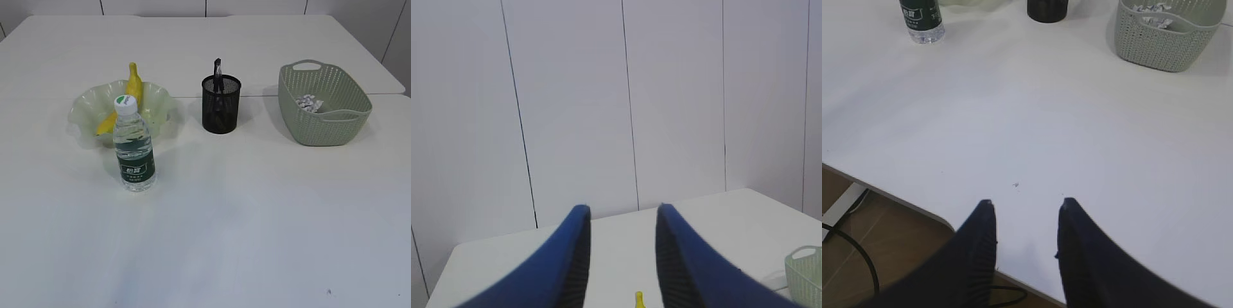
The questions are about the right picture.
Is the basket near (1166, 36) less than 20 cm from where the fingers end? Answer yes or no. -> No.
